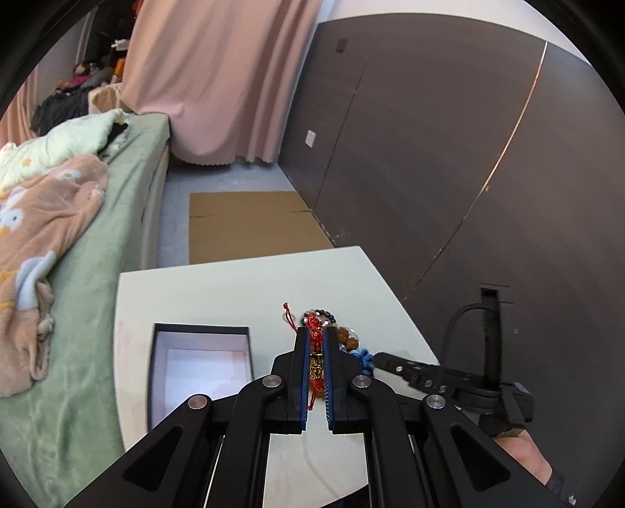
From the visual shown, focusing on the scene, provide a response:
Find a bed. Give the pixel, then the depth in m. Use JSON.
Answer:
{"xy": [129, 219], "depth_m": 0.393}

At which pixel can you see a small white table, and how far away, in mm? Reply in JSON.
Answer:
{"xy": [219, 289], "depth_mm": 326}

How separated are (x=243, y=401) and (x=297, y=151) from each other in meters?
1.58

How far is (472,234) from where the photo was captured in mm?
566

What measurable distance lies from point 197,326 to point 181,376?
0.07 meters

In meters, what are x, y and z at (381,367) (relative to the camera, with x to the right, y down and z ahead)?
(0.071, 0.101, 0.233)

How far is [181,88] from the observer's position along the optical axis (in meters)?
0.93

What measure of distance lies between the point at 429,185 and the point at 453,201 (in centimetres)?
10.7

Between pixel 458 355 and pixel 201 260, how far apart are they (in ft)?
3.32

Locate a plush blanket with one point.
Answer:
[43,219]

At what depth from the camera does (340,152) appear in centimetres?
104.2

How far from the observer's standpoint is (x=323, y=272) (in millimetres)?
407

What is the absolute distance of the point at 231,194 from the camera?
130.4 centimetres

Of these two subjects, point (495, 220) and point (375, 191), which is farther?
point (375, 191)

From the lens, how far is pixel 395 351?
1.084 feet

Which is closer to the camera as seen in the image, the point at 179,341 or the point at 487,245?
the point at 179,341

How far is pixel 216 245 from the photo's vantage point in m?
0.99

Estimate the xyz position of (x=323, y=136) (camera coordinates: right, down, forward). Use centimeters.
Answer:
(4.8, -72.6, 114.8)

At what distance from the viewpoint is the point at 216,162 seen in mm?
1354

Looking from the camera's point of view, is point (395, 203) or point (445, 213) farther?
point (395, 203)
